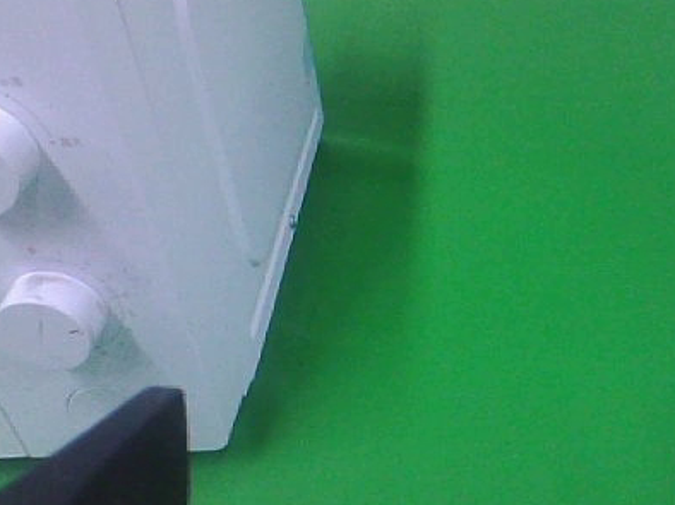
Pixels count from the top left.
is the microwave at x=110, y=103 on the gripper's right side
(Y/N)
N
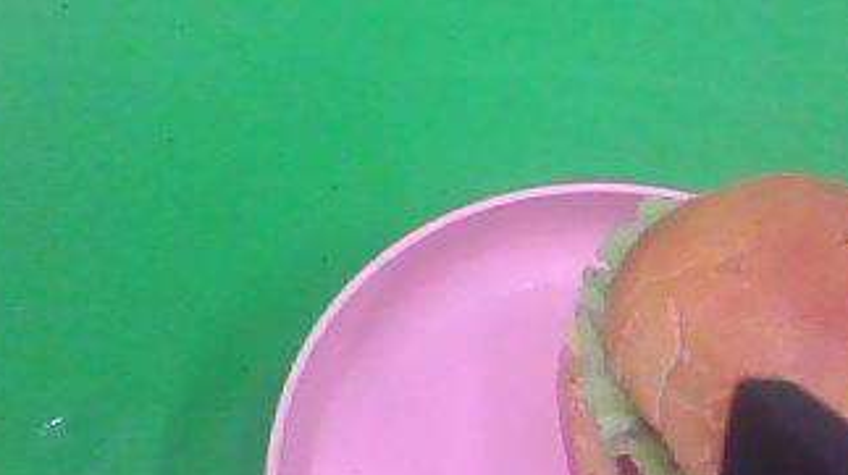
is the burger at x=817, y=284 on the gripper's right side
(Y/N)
Y
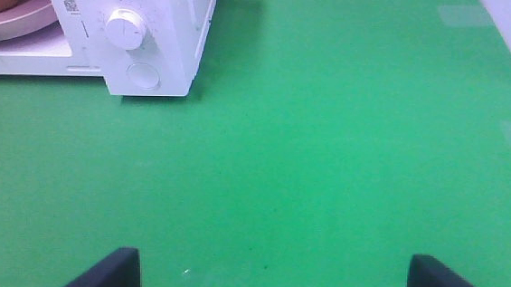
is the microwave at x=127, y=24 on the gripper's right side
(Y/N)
N
